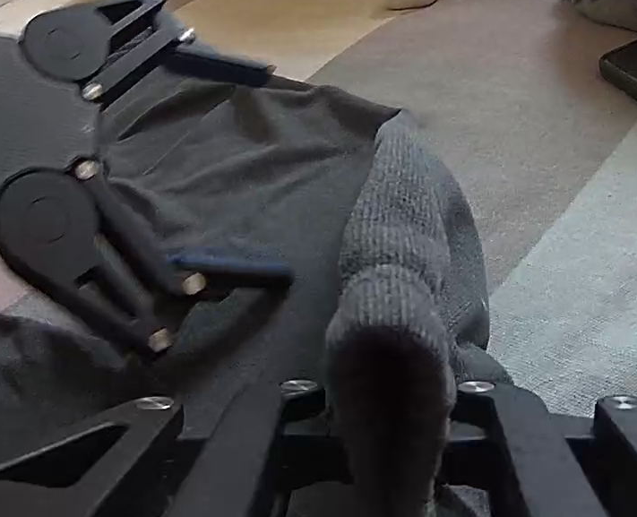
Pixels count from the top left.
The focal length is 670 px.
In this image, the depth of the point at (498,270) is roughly 27 cm.
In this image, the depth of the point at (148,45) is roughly 29 cm.
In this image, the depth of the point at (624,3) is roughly 39 cm.
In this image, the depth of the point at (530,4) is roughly 47 cm.
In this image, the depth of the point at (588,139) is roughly 32 cm.
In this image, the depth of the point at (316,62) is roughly 50 cm.
